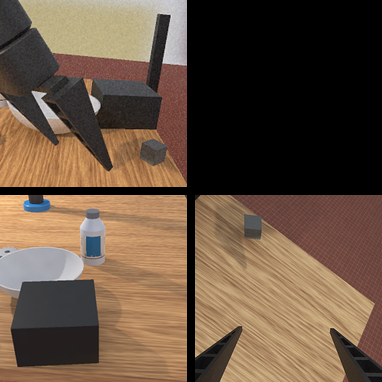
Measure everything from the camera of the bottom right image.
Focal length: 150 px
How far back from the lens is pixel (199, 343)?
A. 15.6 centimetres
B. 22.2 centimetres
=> B
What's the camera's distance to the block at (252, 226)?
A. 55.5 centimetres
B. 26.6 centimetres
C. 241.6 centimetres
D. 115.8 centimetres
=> B
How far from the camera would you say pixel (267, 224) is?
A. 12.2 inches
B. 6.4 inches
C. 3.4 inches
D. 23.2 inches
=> A
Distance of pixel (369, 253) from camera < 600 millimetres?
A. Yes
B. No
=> B
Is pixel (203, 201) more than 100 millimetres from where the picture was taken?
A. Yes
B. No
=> A
